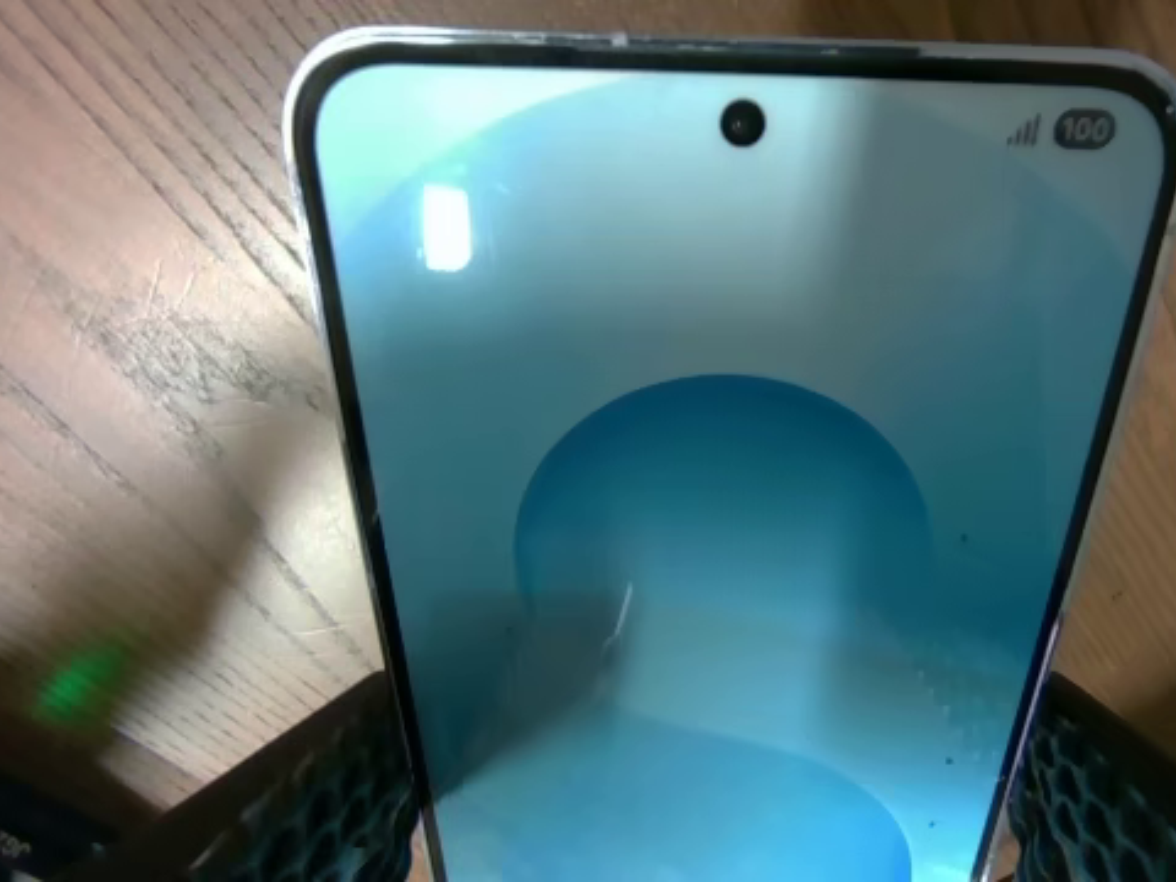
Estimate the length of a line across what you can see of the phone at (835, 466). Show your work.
Physical span ≈ 7.0 cm
Edges: (347, 453), (1099, 474)
Apparent span = √((1099 − 347)² + (474 − 453)²) = 752 px
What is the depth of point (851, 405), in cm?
7.1
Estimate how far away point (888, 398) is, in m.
0.071
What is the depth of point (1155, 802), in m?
0.066
